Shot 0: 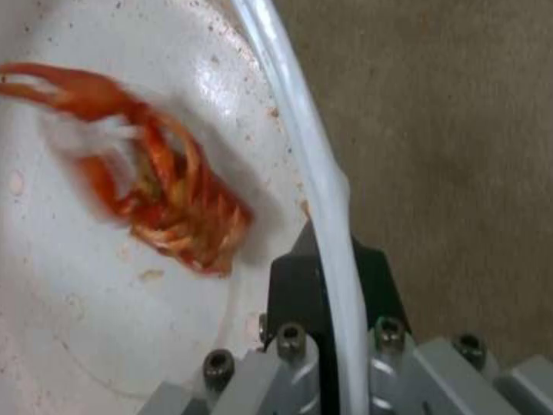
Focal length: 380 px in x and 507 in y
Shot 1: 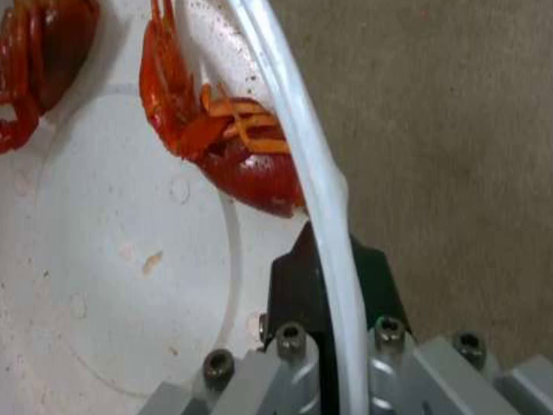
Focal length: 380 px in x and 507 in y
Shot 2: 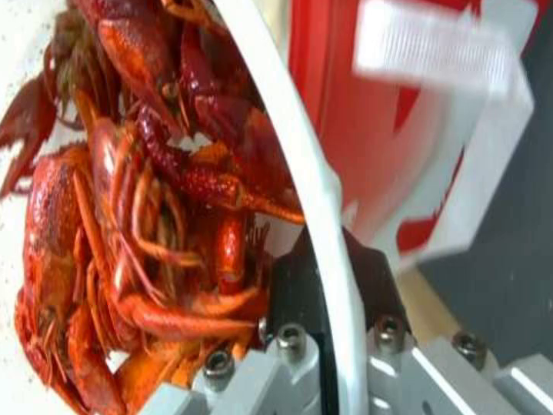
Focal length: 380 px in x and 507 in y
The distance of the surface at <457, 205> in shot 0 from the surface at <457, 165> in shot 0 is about 2.2 in.
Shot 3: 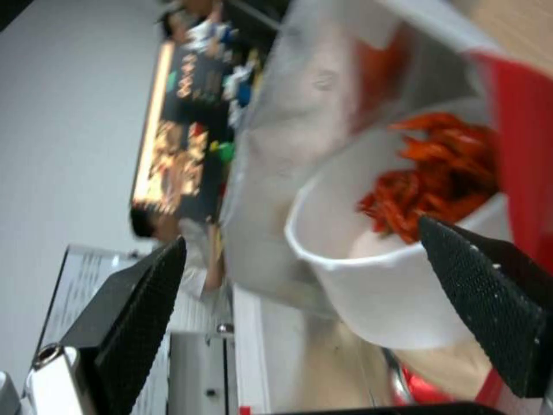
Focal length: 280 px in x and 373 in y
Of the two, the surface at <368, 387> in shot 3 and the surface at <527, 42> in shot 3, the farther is the surface at <368, 387> in shot 3.
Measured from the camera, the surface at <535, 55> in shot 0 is 23.3 in away.
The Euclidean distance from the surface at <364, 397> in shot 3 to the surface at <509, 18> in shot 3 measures 19.1 in.
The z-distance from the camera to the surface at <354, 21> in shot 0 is 26.2 in.
